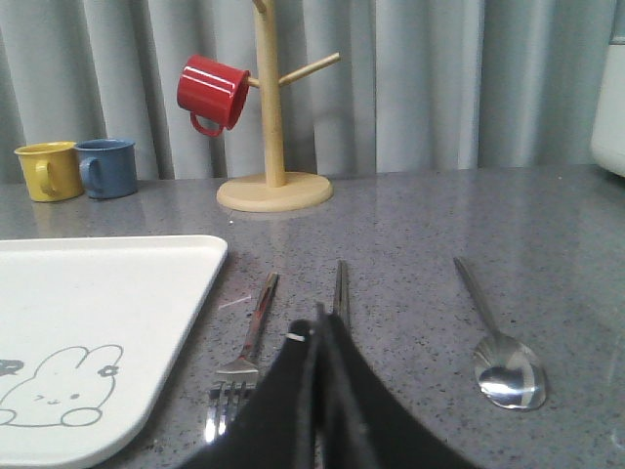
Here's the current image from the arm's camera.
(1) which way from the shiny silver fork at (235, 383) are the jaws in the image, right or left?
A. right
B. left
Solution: A
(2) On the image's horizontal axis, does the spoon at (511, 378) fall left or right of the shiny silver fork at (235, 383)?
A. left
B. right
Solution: B
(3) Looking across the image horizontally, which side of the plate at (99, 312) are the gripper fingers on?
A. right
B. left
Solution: A
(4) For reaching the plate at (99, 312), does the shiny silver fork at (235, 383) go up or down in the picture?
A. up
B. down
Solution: A
